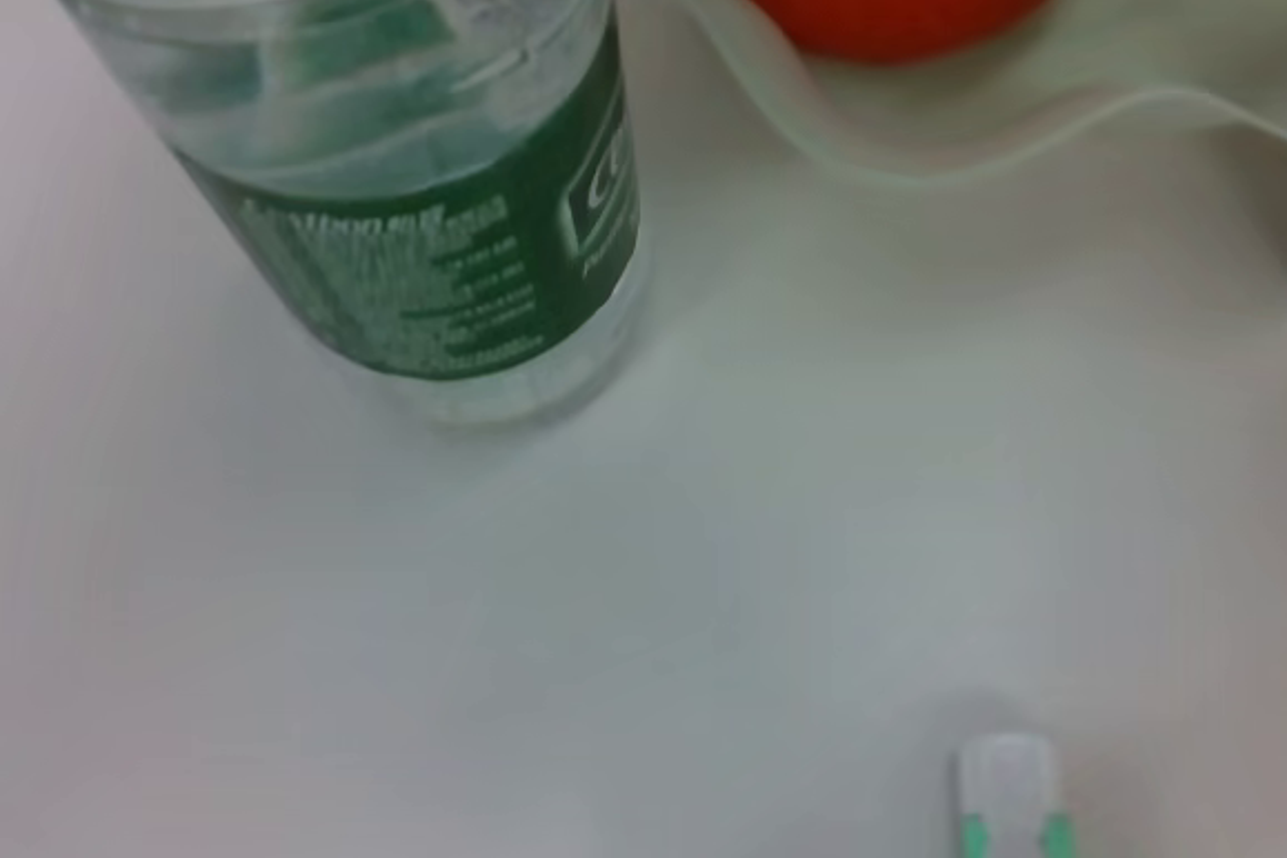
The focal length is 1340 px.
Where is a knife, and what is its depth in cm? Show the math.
Location: (1014, 836)
Endpoints: (960, 844), (1074, 838)
Span in pixels = √((1074 − 960)² + (844 − 838)²) = 114 px
Physical span ≈ 1.6 cm
Depth = focal length × physical span / span in pixels = 1340 × 1.6 / 114 = 18.8 cm
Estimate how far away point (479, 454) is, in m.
0.229
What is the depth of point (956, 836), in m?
0.206
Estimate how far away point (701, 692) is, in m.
0.214
